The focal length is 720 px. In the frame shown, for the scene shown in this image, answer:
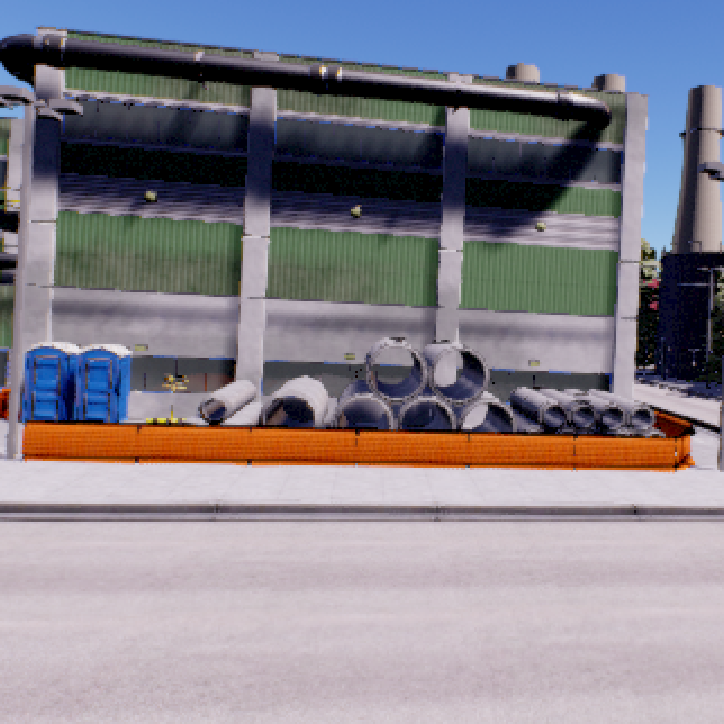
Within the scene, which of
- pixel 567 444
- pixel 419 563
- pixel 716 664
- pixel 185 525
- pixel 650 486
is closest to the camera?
pixel 716 664

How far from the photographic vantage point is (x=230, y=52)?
30.1 meters

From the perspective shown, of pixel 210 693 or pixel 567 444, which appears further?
pixel 567 444

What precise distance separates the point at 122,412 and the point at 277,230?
30.3 ft

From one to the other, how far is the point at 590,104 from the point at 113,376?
21624 millimetres

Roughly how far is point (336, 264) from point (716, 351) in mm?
43162

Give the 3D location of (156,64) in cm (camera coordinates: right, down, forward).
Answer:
(-750, -1139, 2851)

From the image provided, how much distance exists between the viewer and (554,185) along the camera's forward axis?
30.2m

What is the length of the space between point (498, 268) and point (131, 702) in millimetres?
24159

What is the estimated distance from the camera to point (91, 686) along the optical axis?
9.84m

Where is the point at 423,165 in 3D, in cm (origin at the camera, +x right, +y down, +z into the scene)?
(280, -850, 3038)

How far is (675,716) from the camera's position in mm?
8533

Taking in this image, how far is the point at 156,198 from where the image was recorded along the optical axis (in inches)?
1194

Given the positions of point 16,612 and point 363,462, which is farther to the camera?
point 363,462

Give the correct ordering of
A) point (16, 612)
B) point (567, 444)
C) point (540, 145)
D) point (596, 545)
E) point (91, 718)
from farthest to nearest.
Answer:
point (540, 145)
point (567, 444)
point (596, 545)
point (16, 612)
point (91, 718)

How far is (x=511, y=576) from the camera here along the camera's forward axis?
1335 cm

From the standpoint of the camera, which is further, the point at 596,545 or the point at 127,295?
the point at 127,295

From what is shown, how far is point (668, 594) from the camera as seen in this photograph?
12342 millimetres

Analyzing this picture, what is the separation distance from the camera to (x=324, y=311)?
3073 cm

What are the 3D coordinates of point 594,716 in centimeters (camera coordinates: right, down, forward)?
(287, 428, 863)

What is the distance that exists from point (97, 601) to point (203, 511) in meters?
4.95

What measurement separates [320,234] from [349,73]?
6.59 meters

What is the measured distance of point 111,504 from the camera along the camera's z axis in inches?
687
